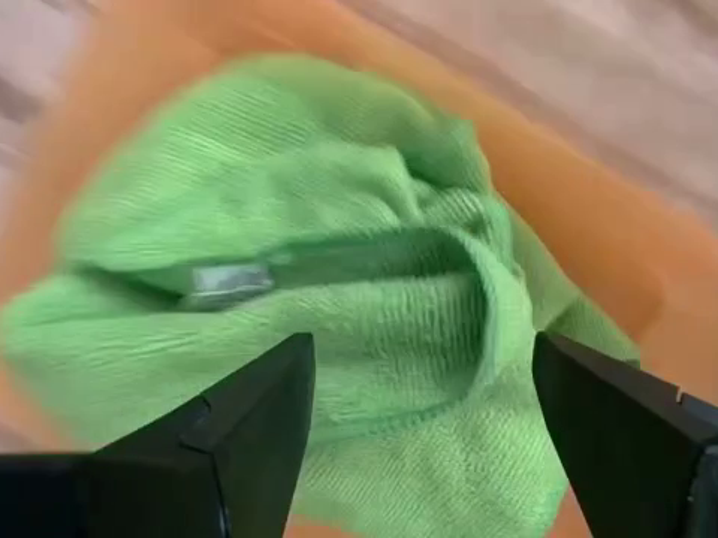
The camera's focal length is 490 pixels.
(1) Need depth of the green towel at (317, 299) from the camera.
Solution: about 137 mm
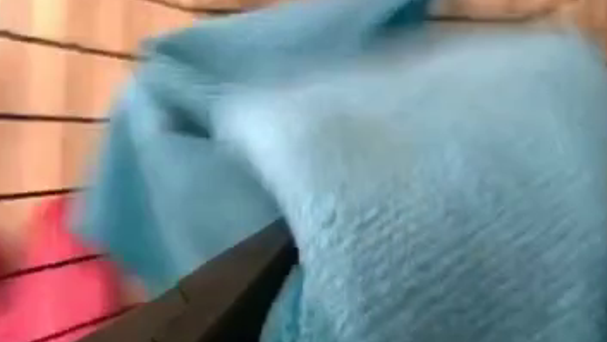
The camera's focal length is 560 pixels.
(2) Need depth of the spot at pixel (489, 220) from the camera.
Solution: about 79 mm
